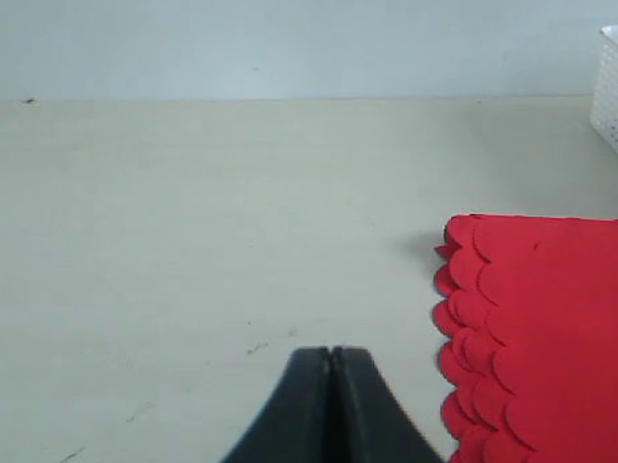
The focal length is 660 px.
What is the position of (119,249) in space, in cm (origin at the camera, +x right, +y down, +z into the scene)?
(-13.8, 1.3, 48.7)

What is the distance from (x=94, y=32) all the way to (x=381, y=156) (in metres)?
0.304

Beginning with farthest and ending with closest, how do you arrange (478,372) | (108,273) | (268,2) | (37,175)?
1. (268,2)
2. (37,175)
3. (108,273)
4. (478,372)

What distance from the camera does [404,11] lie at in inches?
25.30

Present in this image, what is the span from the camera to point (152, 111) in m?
0.671

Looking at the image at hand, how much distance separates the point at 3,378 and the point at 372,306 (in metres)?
0.223

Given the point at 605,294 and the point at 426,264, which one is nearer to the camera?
the point at 605,294

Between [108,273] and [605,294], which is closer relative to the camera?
[605,294]

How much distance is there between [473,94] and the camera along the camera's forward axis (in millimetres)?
699

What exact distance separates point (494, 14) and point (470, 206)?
234 mm

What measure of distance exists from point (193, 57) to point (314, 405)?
61.6 centimetres

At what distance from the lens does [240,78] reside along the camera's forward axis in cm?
68.0

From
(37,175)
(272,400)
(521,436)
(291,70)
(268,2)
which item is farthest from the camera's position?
(291,70)

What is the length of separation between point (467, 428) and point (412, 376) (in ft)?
0.151

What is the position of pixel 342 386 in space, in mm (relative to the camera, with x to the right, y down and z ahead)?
(5, 23, 99)

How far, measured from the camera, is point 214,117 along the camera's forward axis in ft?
2.164

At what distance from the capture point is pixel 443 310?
1.399ft

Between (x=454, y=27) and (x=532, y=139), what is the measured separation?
0.453 ft

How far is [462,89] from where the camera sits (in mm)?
696

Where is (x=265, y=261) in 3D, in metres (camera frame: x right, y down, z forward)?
(-0.031, 0.022, 0.472)

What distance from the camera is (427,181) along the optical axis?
1.834ft

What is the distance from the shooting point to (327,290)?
447mm

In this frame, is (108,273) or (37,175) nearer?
(108,273)
